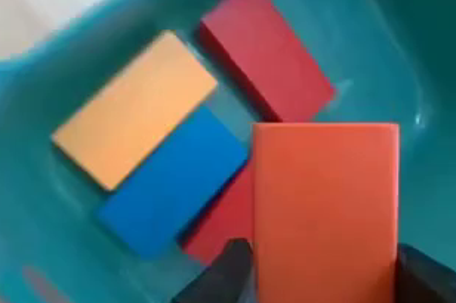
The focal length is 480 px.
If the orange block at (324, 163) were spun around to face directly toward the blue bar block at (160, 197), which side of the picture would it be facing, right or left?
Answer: left
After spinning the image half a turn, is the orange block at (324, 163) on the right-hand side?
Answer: no
